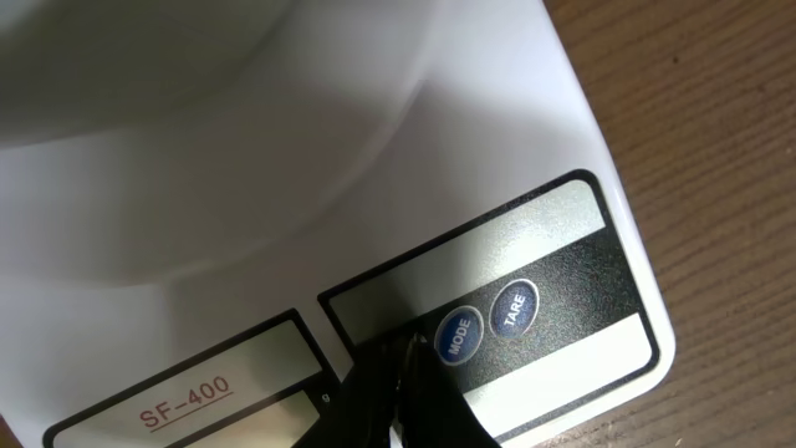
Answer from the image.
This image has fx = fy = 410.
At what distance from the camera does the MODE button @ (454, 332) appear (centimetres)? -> 10cm.
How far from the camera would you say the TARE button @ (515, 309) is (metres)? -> 0.10m.
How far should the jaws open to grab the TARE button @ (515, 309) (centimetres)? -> 1cm.
